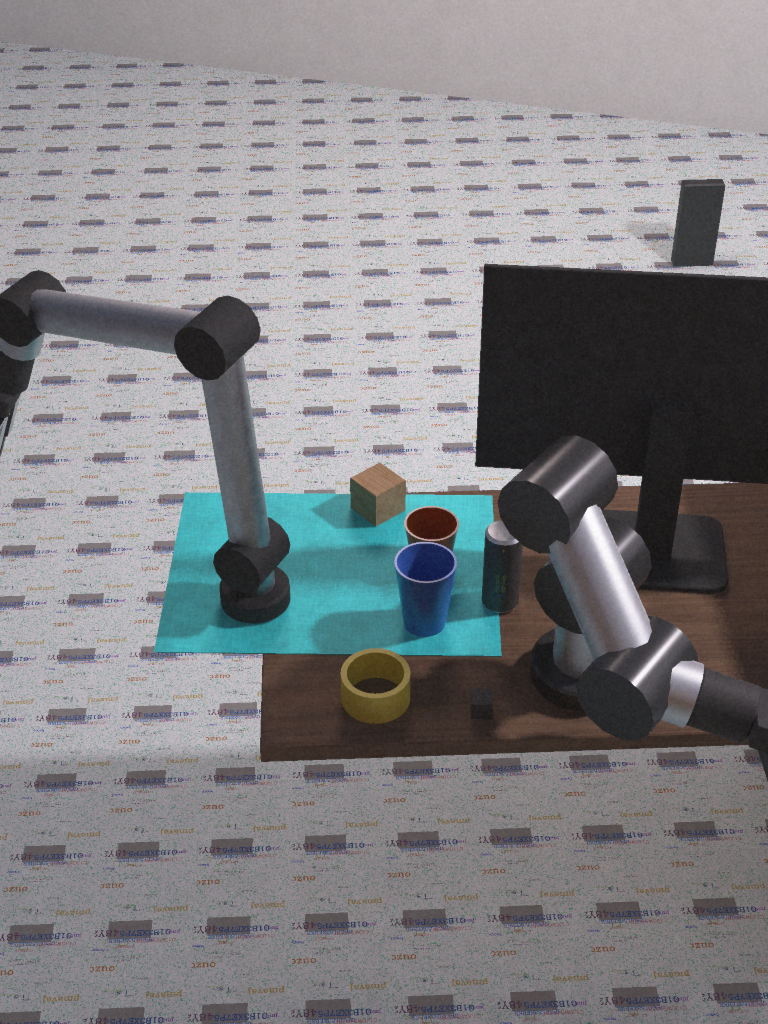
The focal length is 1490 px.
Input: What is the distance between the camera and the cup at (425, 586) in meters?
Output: 2.01
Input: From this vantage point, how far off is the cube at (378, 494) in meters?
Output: 2.24
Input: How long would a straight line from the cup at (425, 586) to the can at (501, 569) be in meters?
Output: 0.12
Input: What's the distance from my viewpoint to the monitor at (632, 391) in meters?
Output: 2.04
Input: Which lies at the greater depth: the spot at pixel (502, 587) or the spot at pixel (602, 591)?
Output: spot at pixel (502, 587)
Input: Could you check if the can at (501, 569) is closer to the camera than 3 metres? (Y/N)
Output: Y
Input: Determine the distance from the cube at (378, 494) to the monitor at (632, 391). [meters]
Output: 0.42
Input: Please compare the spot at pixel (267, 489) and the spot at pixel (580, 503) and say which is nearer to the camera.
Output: spot at pixel (580, 503)
